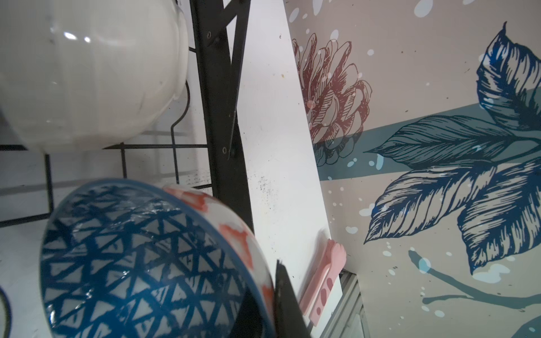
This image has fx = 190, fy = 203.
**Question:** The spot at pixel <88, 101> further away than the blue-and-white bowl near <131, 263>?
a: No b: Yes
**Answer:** a

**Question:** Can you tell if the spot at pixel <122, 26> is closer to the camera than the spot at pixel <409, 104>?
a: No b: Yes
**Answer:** b

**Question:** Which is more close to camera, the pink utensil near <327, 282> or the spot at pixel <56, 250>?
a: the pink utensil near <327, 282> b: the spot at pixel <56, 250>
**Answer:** b

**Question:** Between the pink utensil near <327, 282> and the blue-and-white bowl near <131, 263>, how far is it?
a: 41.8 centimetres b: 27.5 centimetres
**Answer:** b

